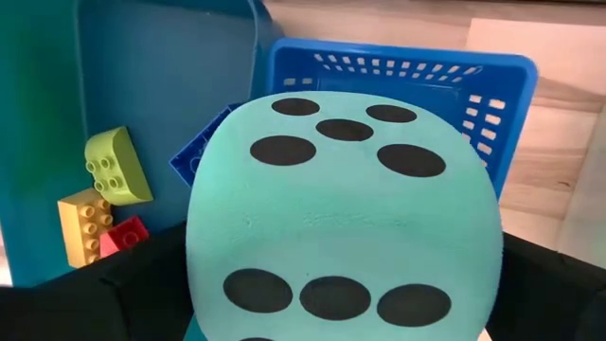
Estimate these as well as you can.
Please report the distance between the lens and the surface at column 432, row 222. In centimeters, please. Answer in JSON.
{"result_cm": 7.0}

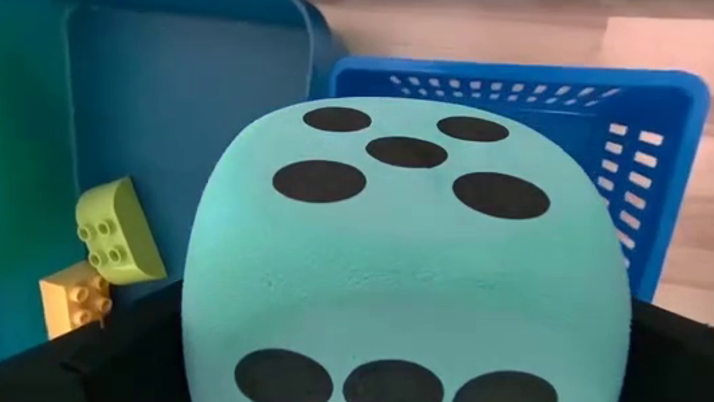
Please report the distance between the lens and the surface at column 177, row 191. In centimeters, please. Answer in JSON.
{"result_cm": 24.7}

